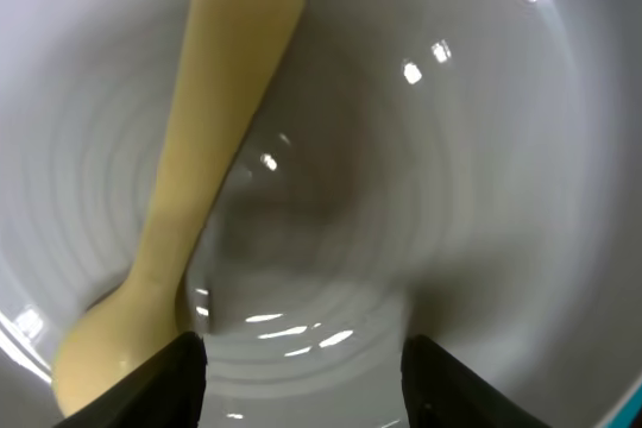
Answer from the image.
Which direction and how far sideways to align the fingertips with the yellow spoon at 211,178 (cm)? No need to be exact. left 2
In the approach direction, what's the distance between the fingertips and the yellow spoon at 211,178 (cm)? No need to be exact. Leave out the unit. 1
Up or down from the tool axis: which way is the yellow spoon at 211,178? up
